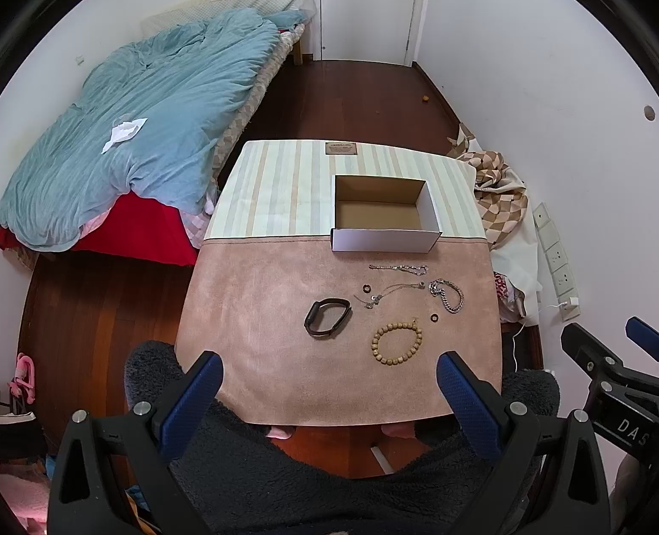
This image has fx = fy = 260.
1. Work out how far the point at 361,441 is from the camera's viewpoint.
Options: 0.662 m | 0.212 m | 0.375 m
0.662 m
2. Tell me the distance between the point at 499,175 and the point at 476,105.
Options: 0.580 m | 0.298 m | 0.153 m | 1.129 m
0.580 m
3. What is the range offset of the point at 120,397 behind the point at 208,257?
Options: 0.111 m | 0.229 m
0.229 m
4. Tell me the distance between the camera and the point at 178,340.
Options: 1.596 m | 0.769 m | 0.371 m | 3.312 m
0.371 m
5. Please tell me the depth of the point at 500,102 as seen from the camera.
Options: 0.471 m | 0.840 m
0.840 m
6. Identify whichever of the point at 476,105 and the point at 499,175 lies farther from the camera.
Options: the point at 476,105 | the point at 499,175
the point at 476,105
7. Roughly how far is the point at 208,257 from the point at 178,340 in the actual scene?
Options: 0.083 m | 0.590 m | 0.159 m | 0.306 m
0.159 m
8. how far is the point at 500,102 from the point at 361,441 in real life
Options: 6.758 m | 3.185 m | 1.501 m
1.501 m
